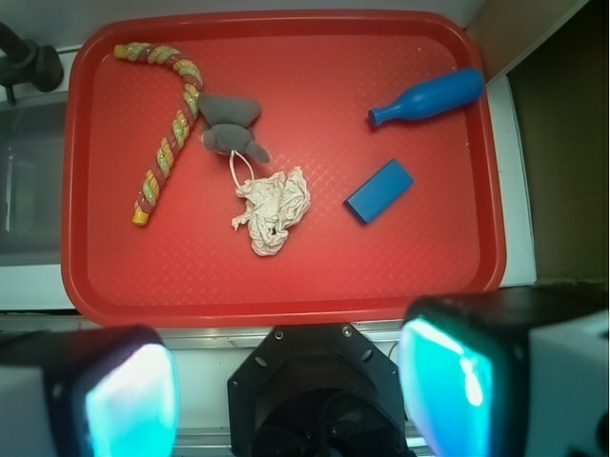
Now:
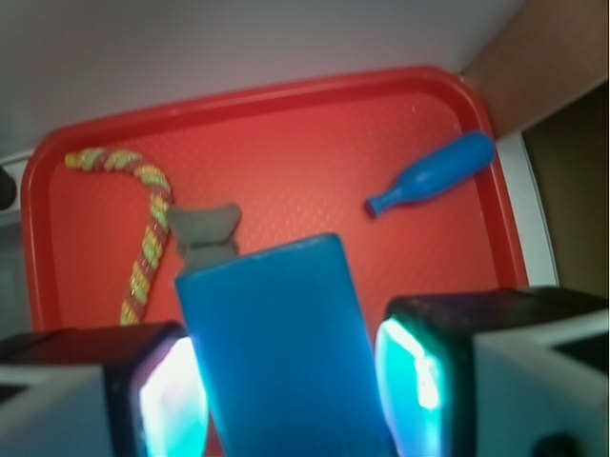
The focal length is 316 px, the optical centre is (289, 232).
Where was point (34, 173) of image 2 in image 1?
[85, 58]
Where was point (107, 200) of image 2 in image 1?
[145, 87]
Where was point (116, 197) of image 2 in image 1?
[154, 86]
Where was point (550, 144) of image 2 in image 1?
[531, 90]
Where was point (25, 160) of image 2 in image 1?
[77, 50]
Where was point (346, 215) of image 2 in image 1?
[350, 126]
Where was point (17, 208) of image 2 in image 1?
[64, 88]
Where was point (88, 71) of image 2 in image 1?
out of view
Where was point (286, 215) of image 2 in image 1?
[299, 118]
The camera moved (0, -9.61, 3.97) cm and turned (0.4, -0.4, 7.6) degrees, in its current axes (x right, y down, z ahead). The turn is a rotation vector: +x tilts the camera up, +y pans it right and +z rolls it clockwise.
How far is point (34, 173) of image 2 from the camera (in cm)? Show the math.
Same point in image 1: (85, 58)
Lens distortion: too large to triangulate
Estimated depth ≈ 26.8 cm
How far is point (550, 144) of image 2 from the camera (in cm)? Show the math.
Same point in image 1: (531, 90)
Lens distortion: too large to triangulate
Estimated depth ≈ 25.2 cm
